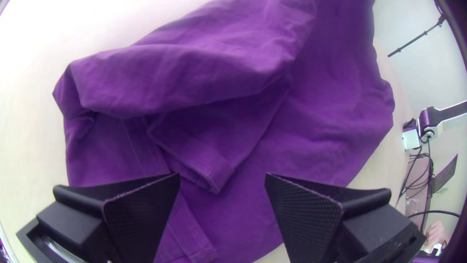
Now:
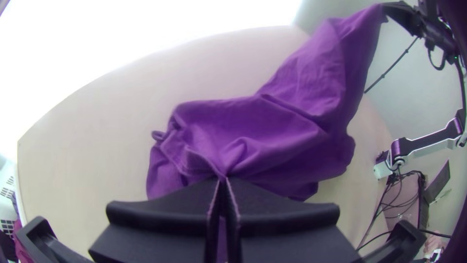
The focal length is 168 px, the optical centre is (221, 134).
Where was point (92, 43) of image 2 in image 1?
out of view
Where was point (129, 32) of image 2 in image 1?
out of view
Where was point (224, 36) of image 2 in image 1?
out of view
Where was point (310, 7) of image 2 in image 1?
out of view
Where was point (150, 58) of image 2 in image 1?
out of view
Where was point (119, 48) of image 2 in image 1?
out of view
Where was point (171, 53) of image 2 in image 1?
out of view
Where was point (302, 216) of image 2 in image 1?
on the gripper
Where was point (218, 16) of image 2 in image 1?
out of view
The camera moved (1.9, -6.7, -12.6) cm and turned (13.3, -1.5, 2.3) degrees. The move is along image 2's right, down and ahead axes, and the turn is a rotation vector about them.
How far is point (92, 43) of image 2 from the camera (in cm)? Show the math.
Match in image 1: out of view, so can't triangulate
Estimated depth ≈ 39.2 cm
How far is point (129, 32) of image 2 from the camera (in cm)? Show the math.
Match in image 1: out of view, so can't triangulate
Estimated depth ≈ 46.6 cm
